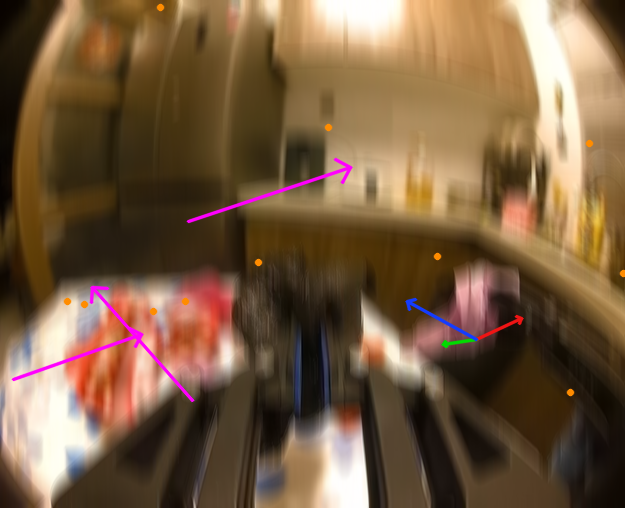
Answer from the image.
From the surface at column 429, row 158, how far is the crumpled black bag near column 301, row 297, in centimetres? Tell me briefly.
Roughly 125.2 cm in a straight line.
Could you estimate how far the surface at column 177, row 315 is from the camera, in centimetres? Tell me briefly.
Maybe 27.6 cm.
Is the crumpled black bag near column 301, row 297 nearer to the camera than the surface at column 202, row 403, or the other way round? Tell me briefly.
The surface at column 202, row 403, I think.
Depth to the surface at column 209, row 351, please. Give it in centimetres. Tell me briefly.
About 26.9 cm from the camera.
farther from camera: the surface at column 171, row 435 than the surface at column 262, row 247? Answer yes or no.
No
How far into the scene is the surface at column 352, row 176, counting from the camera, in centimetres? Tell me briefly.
108.7 cm from the camera.
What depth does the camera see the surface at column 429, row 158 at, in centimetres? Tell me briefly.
Looks like 106.3 cm.
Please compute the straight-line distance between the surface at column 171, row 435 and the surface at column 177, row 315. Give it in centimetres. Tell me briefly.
Approximately 27.5 cm.
